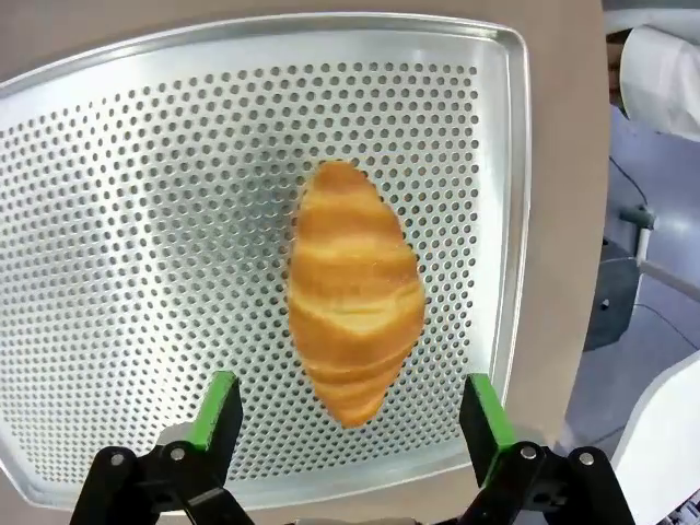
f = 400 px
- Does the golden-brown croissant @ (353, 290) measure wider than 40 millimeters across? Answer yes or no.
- Yes
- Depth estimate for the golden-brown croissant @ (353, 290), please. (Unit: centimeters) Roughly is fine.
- 17 centimeters
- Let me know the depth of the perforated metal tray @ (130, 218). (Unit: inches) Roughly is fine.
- 7 inches
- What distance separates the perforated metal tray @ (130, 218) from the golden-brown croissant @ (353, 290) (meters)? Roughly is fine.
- 0.12 meters
